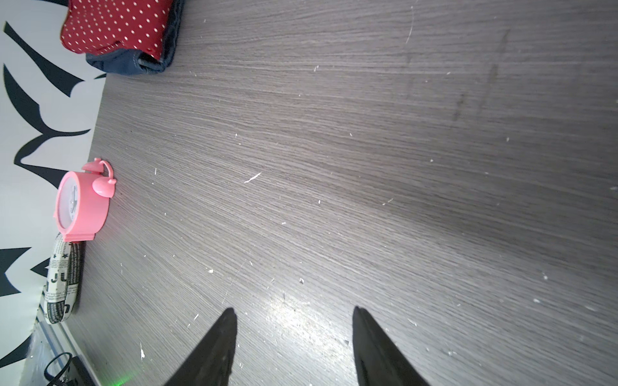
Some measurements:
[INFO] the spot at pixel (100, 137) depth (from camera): 0.422 meters
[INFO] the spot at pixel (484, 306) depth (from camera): 0.141 meters
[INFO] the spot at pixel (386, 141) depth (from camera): 0.178 meters
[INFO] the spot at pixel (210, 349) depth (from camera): 0.069 meters
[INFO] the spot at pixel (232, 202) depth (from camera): 0.250 meters
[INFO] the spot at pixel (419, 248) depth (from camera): 0.161 meters
